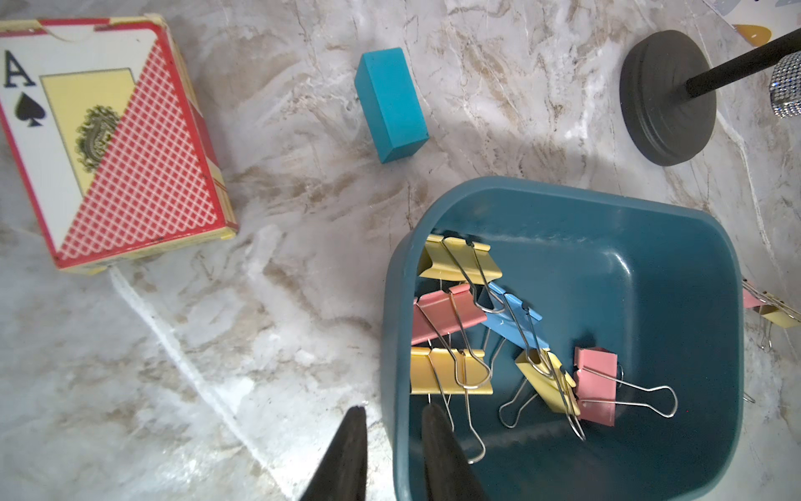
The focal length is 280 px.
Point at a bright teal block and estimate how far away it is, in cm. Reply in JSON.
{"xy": [390, 104], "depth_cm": 15.6}
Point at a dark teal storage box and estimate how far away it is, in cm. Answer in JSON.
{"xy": [651, 304], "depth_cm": 22.9}
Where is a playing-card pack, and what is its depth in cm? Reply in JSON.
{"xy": [108, 142], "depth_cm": 12.0}
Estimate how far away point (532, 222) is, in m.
0.19
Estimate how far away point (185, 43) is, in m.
0.15
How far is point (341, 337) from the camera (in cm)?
16.9
